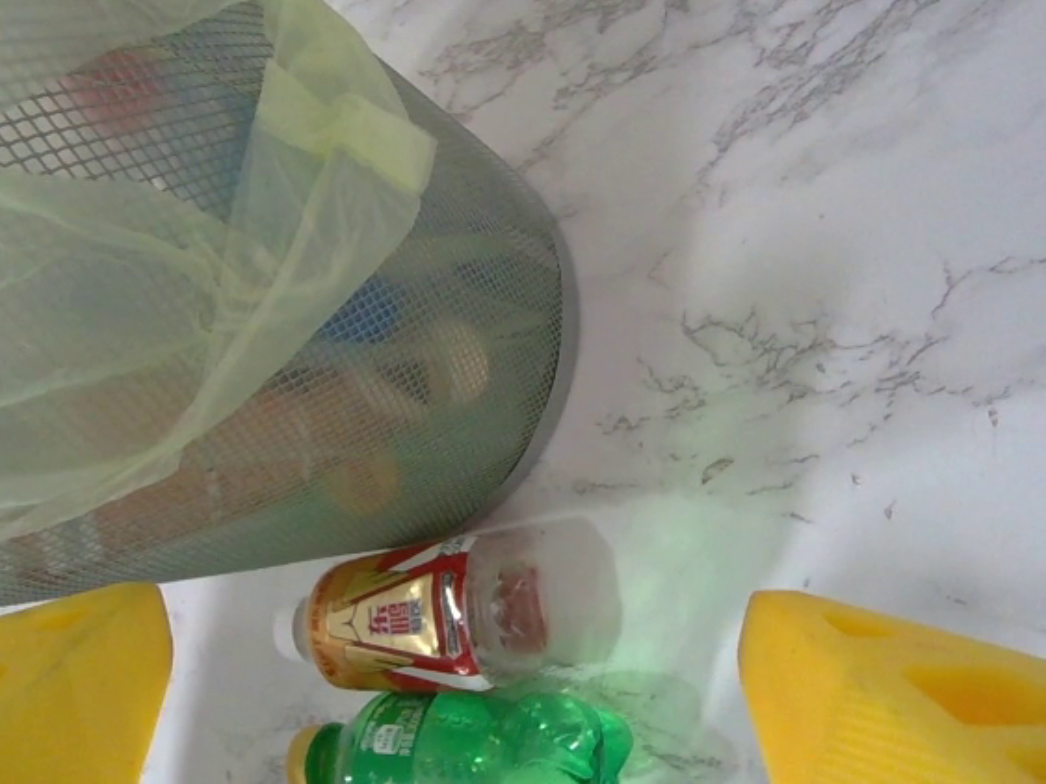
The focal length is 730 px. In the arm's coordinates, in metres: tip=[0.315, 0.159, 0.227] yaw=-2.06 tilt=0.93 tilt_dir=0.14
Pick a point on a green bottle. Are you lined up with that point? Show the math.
Green bottle: pixel (407, 738)
Spot straight below the gripper: (833, 578)
Gap right in the picture ≈ -0.147 m
Gap up in the picture ≈ -0.061 m
Picture right, in the arm's axes = (cos(yaw), sin(yaw)) = (cos(-2.06), sin(-2.06)) = (-0.470, -0.883)
Picture up, in the arm's axes = (-sin(yaw), cos(yaw)) = (0.883, -0.470)
Move = gap right · picture right + gap up · picture up = -0.147 · (-0.470, -0.883) + (-0.061) · (0.883, -0.470) = (0.015, 0.158) m
Target = tip + move = (0.315, 0.159) + (0.015, 0.158) = (0.330, 0.317) m
Distance to move = √(0.015² + 0.158²) = 0.159 m
Lined up (within 0.02 m)? 0.159 ≥ 0.02, so no
